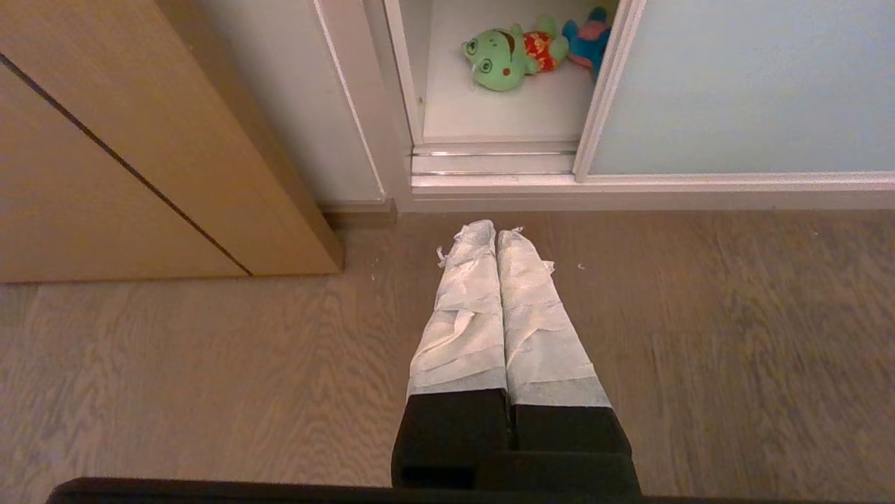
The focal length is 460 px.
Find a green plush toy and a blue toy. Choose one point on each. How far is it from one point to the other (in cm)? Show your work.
Green plush toy: pixel (507, 54), depth ≈ 78.7 cm
Blue toy: pixel (589, 37), depth ≈ 80.4 cm
Gap across the image ≈ 15.2 cm
Depth gap = 80.4 - 78.7 = 1.7 cm
Total distance = sqrt(gap across the image^2 + depth gap^2) = sqrt(15.2^2 + 1.7^2) = 15.3 cm
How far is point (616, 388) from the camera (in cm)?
68.9
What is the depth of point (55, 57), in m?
0.369
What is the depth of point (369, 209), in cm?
79.3
